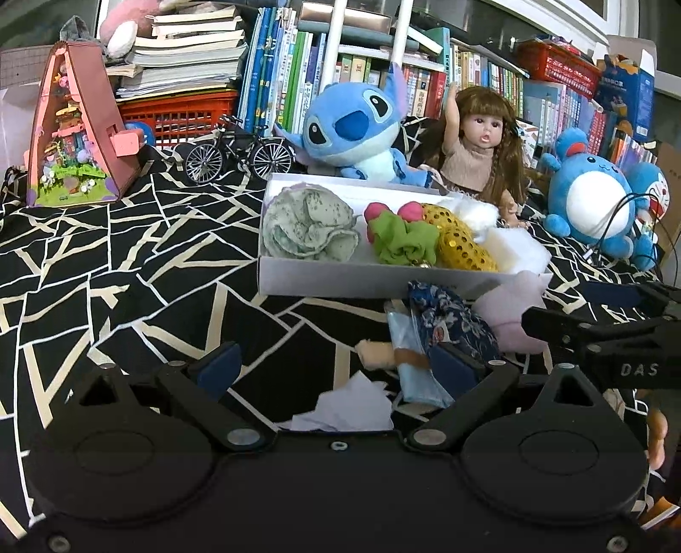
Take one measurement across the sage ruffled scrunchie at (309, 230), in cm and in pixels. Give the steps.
True size ≈ 8.0 cm
Opposite edges: (263, 217), (355, 225)
Apparent size = √((355 − 263)² + (225 − 217)²) = 92 px
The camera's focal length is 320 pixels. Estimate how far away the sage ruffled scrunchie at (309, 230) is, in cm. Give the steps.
Depth = focal length × true size ÷ apparent size = 320 × 8.0 ÷ 92 = 27.8 cm
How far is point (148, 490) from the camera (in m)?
0.038
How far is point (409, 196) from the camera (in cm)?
45.2
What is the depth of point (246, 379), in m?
0.178
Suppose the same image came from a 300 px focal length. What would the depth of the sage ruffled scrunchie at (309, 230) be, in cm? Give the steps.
Depth = focal length × true size ÷ apparent size = 300 × 8.0 ÷ 92 = 26.1 cm
